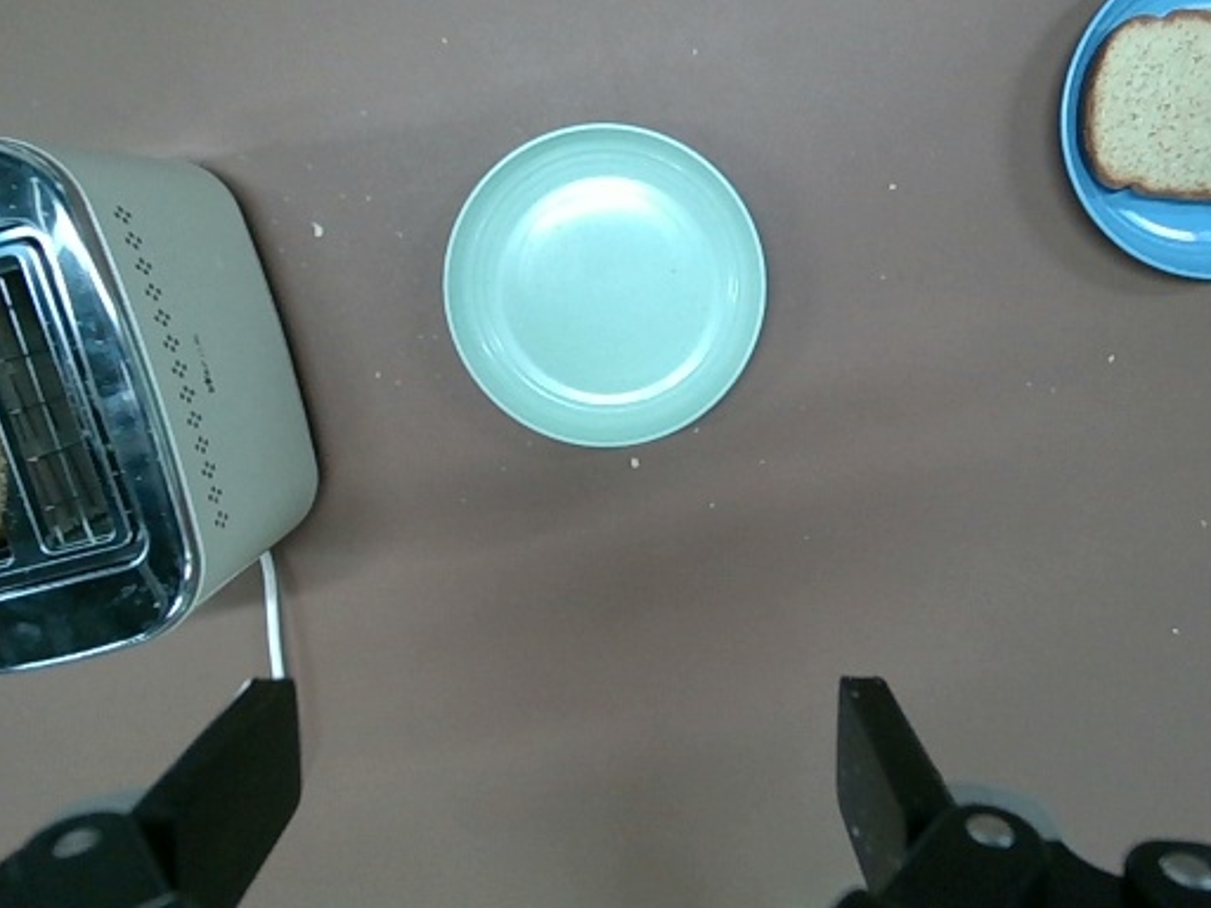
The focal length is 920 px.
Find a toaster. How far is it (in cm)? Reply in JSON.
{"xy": [93, 292], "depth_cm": 41.4}
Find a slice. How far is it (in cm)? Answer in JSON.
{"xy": [1202, 98], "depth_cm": 53.6}
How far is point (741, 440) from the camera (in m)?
0.599
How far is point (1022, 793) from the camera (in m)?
0.625
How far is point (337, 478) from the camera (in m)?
0.612
